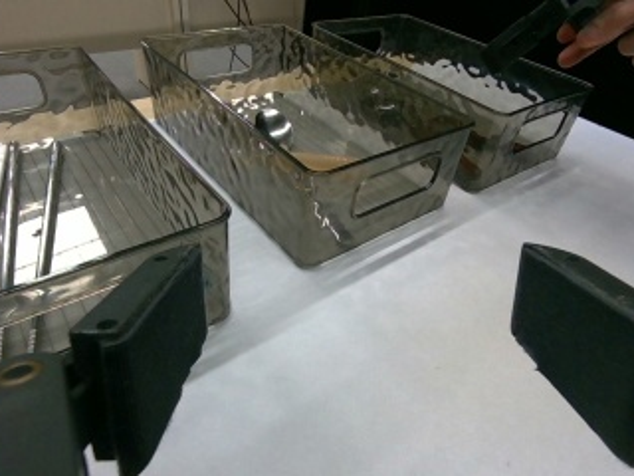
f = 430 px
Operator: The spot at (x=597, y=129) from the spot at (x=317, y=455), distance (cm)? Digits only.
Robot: 52.5
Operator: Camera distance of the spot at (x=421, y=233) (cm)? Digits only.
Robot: 33.1
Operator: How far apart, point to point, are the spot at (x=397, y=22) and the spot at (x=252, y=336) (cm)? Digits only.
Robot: 47.5
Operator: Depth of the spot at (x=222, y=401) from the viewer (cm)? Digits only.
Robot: 21.3
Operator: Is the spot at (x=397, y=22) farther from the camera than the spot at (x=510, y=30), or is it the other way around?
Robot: spot at (x=397, y=22)
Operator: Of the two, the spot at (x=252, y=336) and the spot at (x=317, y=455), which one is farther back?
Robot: spot at (x=252, y=336)
